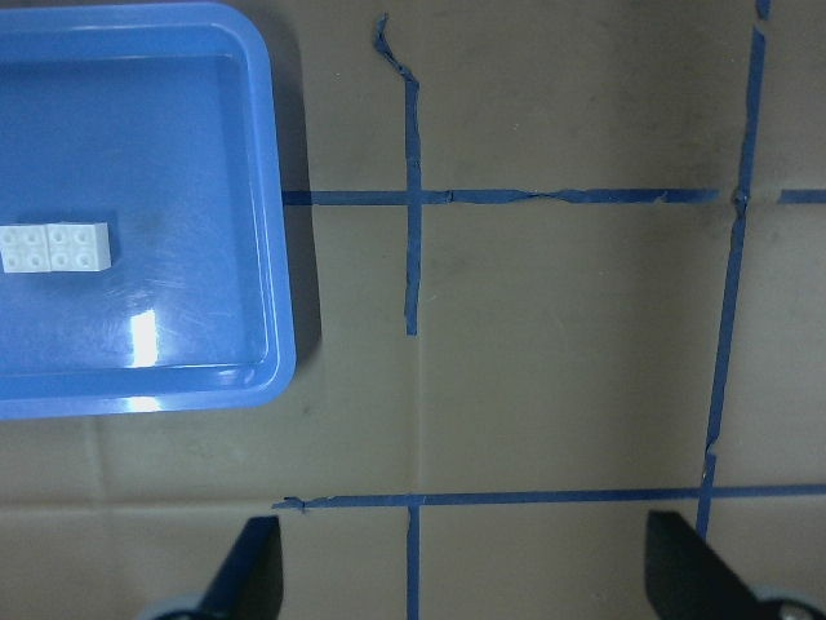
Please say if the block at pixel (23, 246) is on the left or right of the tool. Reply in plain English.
The lateral correction needed for the block at pixel (23, 246) is to the left.
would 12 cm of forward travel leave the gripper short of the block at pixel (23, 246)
Yes.
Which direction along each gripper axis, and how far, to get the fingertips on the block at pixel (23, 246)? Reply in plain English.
The fingertips will meet the block at pixel (23, 246) after a gripper-frame move of 27.9 cm left, 7.9 cm up and 25.3 cm forward.
